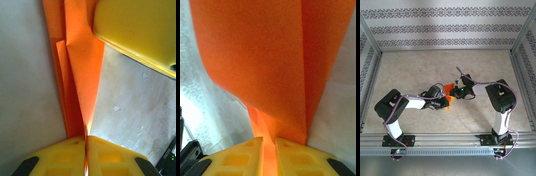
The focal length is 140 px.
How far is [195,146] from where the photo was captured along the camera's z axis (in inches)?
6.64

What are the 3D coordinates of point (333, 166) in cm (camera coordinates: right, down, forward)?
(2.7, 3.2, 5.7)

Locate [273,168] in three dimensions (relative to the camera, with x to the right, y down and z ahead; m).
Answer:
(0.004, 0.056, 0.099)

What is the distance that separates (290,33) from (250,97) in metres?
0.05

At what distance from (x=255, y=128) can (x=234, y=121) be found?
0.06 meters

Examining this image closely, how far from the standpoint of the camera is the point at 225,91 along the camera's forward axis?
152 mm

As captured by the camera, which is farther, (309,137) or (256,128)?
(256,128)

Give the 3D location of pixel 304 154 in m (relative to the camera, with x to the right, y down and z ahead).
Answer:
(0.018, 0.033, 0.070)

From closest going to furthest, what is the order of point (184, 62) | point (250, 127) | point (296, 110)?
point (296, 110)
point (250, 127)
point (184, 62)

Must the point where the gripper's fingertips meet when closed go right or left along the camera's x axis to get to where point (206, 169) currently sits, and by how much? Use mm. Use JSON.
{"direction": "left", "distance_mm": 27}

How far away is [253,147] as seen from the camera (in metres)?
0.07

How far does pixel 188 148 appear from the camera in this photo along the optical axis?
6.29 inches

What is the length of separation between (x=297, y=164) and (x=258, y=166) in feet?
0.06

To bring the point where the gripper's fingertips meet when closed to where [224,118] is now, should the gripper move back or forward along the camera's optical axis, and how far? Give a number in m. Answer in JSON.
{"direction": "forward", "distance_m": 0.083}

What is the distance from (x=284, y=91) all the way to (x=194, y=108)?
2.057 ft

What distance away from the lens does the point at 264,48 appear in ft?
0.24

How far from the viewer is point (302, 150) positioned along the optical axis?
0.07m

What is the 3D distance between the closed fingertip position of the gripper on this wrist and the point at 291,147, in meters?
0.02

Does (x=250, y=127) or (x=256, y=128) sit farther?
(x=250, y=127)

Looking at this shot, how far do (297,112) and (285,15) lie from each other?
0.04 meters

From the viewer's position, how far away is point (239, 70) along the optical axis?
9.1cm

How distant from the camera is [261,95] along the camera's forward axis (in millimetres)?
86

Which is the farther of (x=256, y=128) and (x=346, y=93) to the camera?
(x=256, y=128)

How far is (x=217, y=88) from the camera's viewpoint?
0.17 meters

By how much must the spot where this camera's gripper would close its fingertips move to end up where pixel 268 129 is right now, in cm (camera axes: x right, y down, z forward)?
(-0.2, -1.0, -0.1)

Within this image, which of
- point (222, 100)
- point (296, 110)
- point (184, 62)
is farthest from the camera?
point (184, 62)

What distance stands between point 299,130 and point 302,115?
0.034 feet
